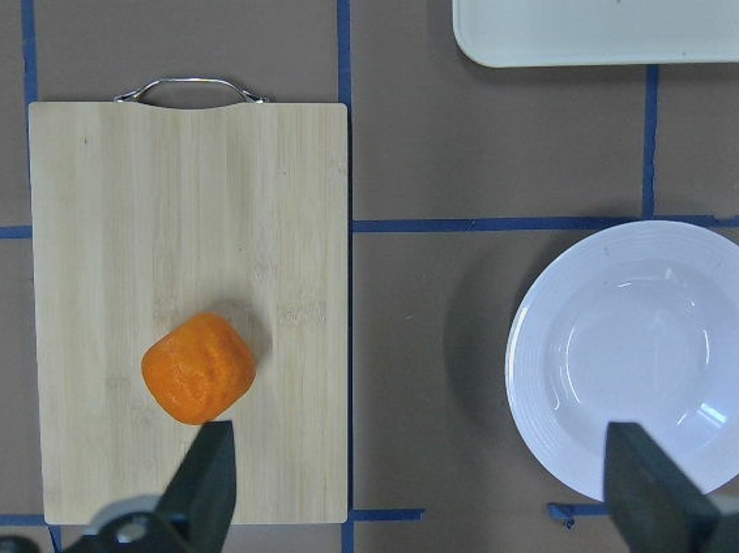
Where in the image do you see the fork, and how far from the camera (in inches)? not in this picture
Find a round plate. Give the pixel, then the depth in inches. (644, 359), 19.1 inches
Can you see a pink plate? no
